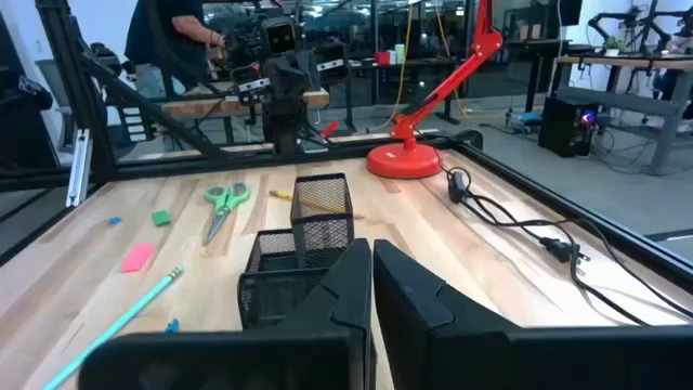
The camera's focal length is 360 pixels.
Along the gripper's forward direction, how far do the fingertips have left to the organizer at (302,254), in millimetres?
Around 173 mm to go.
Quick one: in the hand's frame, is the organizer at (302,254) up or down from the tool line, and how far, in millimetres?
Move the gripper 100 mm down.
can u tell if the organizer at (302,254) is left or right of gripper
I'd say left.
